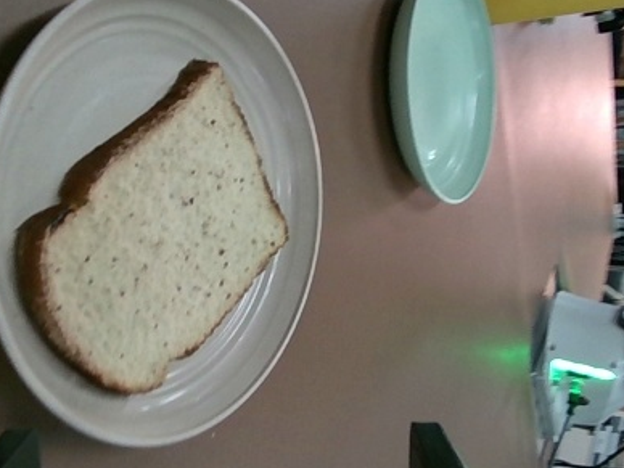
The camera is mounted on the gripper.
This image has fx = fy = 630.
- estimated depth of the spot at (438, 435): 146 millimeters
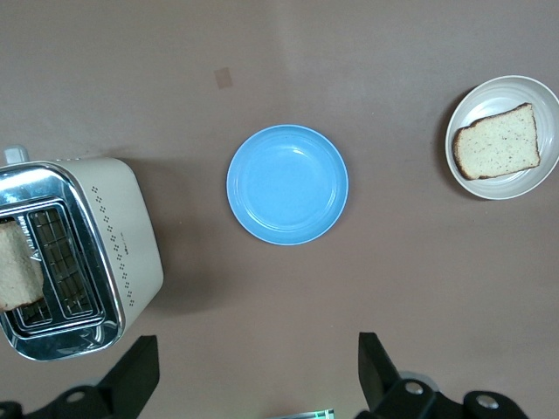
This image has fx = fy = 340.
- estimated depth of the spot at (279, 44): 533 millimeters
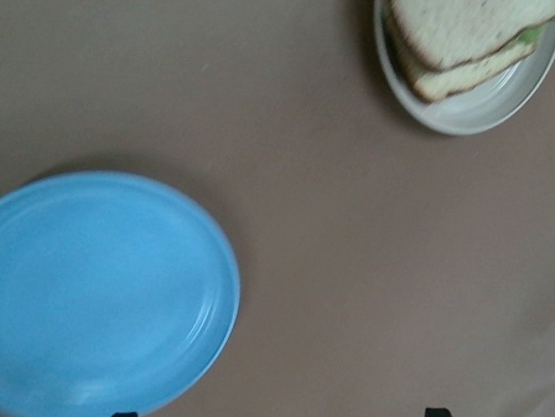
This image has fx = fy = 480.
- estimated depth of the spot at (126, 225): 352 millimeters
